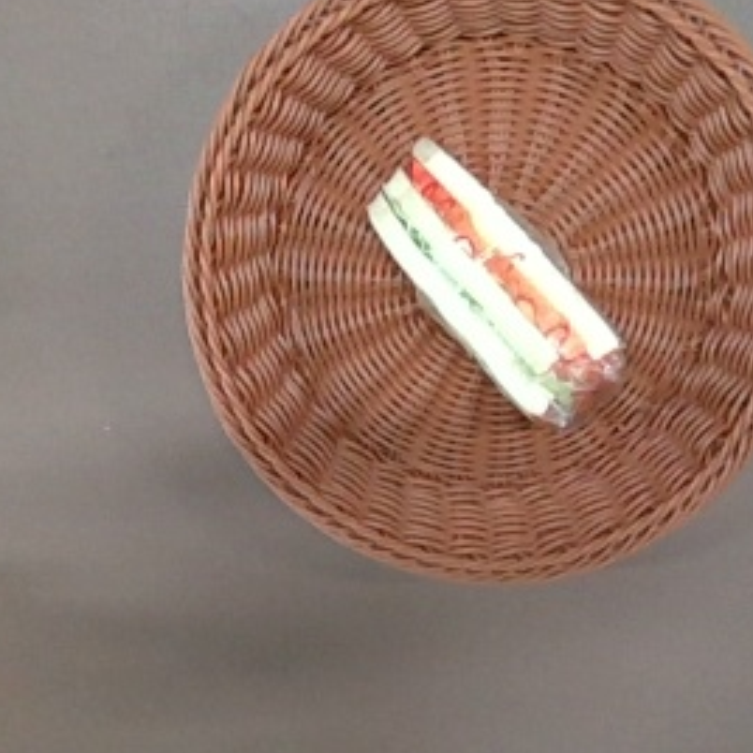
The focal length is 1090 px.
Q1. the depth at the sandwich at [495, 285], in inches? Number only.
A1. 18.3

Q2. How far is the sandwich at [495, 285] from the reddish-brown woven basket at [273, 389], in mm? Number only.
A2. 137

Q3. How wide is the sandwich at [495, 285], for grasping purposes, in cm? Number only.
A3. 5.3

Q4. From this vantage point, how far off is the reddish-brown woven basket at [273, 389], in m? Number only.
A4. 0.547

